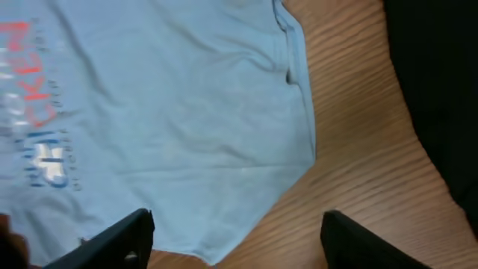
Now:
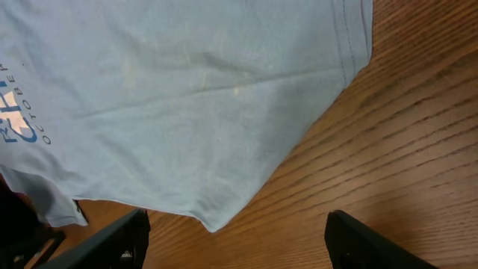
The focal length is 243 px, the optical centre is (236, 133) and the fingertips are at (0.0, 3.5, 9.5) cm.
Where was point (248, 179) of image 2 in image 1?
[243, 225]
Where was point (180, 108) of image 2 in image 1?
[202, 175]
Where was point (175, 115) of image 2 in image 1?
[198, 179]
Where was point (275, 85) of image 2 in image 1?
[267, 169]
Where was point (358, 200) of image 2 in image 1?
[309, 241]
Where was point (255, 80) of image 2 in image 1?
[255, 165]
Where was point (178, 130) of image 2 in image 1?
[198, 189]
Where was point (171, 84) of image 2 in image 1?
[199, 160]
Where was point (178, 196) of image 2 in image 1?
[186, 238]
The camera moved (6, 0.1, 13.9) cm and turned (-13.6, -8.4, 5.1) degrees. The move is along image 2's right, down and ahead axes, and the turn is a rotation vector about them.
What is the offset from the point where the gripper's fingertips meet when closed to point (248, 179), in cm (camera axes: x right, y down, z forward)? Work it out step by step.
Same point in image 1: (243, 225)
Lens distortion: small
Without the rotation = (243, 225) rotated by (13.6, 8.4, -5.1) degrees = (283, 162)
Disparity in x = 283 − 248 = 35 px
Pixels from centre = 283 − 236 = 47 px
Depth = (focal length × move right − pixels from centre × move ahead) ÷ disparity = (243 × 6 − 47 × 13.9) ÷ 35 = (1458 − 653.3) ÷ 35 = 804.7 ÷ 35 = 23.0 cm
Right of the camera = (x − centre x) × depth ÷ focal length = (248 − 236) × 23.0 ÷ 243 = 1.1 cm
Down from the camera = (y − centre y) × depth ÷ focal length = (179 − 133) × 23.0 ÷ 243 = 4.4 cm
Offset = (right, down, depth) − fingertips = (1.1, 4.4, 23.0) − (0.0, 3.5, 9.5) = (1.1, 0.9, 13.5) cm
Between the fingers? no
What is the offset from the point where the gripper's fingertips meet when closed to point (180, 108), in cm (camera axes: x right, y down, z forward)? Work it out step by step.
Same point in image 1: (202, 175)
Lens distortion: small
Without the rotation = (202, 175) rotated by (13.6, 8.4, -5.1) degrees = (239, 118)
Disparity in x = 239 − 180 = 59 px
Pixels from centre = 239 − 236 = 3 px
Depth = (focal length × move right − pixels from centre × move ahead) ÷ disparity = (243 × 6 − 3 × 13.9) ÷ 59 = (1458 − 41.7) ÷ 59 = 1416.3 ÷ 59 = 24.0 cm
Right of the camera = (x − centre x) × depth ÷ focal length = (180 − 236) × 24.0 ÷ 243 = -5.5 cm
Down from the camera = (y − centre y) × depth ÷ focal length = (108 − 133) × 24.0 ÷ 243 = -2.5 cm
Offset = (right, down, depth) − fingertips = (-5.5, -2.5, 24.0) − (0.0, 3.5, 9.5) = (-5.5, -6.0, 14.5) cm
Between the fingers? no
